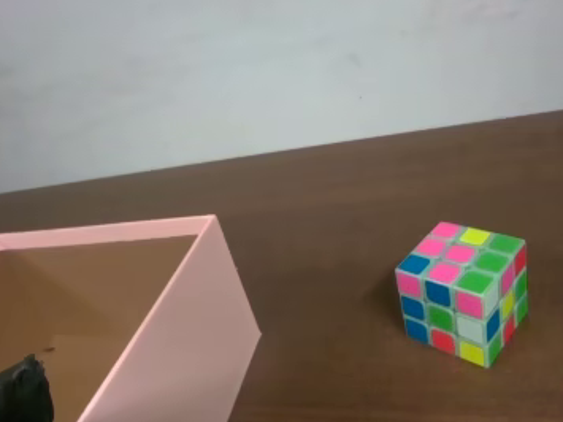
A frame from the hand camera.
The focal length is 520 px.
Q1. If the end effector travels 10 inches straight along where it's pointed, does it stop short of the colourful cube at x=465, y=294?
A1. No.

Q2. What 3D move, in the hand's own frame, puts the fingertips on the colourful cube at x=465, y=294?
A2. 3.5 inches to the right, 3.5 inches down and 6.3 inches forward.

